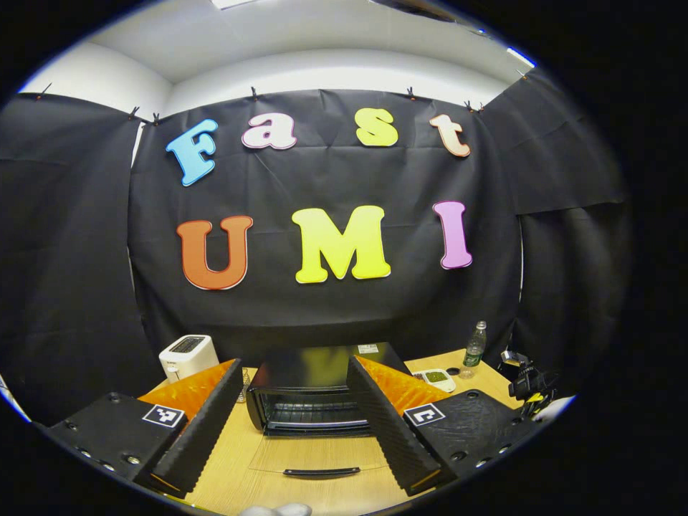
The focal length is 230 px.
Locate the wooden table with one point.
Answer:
[336,494]

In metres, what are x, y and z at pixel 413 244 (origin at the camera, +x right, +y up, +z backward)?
(0.252, 0.056, -0.790)

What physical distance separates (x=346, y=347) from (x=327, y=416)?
0.681ft

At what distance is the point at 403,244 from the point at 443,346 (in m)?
0.510

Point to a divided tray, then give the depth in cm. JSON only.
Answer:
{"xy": [434, 378], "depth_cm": 56.3}

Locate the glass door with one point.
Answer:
(320, 455)

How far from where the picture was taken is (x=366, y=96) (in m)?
0.799

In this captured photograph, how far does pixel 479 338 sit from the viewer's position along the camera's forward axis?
527 mm

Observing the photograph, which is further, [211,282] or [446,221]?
[446,221]

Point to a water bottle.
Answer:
[474, 348]

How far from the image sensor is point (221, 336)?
68.0 centimetres

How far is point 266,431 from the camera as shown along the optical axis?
13.06 inches

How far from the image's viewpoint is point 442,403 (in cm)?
7.1

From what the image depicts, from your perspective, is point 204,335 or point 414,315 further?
point 414,315

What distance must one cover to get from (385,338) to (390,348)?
27.2 cm

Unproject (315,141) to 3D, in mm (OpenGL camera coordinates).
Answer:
(-86, 510, -773)

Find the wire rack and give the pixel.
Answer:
(311, 412)

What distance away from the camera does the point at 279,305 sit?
72.1 centimetres

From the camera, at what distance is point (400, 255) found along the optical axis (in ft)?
2.591

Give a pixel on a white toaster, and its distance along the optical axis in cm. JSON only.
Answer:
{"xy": [188, 356], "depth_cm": 44.2}

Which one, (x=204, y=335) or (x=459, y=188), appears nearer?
(x=204, y=335)

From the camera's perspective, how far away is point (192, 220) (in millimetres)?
695

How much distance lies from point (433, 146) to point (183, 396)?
1049 mm
